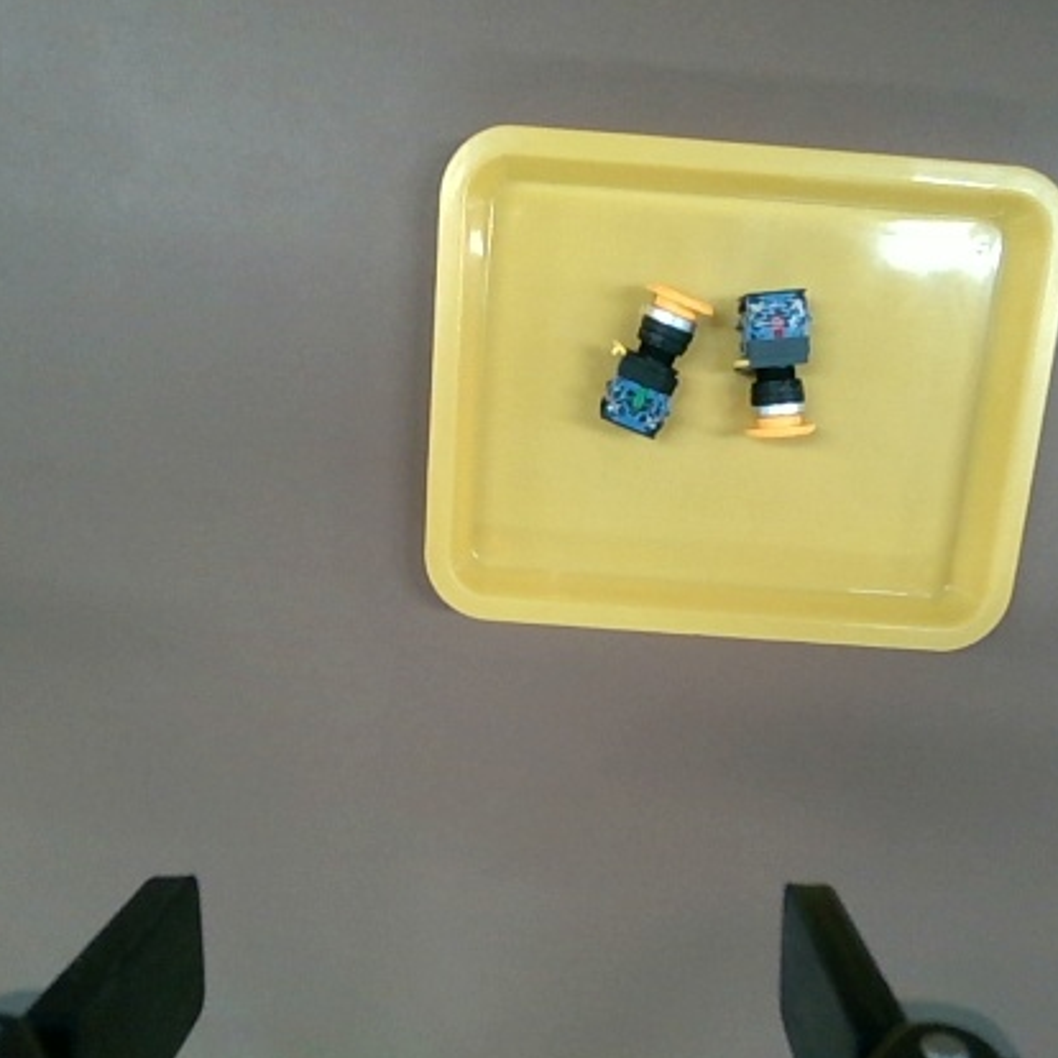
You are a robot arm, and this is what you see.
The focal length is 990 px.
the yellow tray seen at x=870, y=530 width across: 33 cm
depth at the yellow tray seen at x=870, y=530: 58 cm
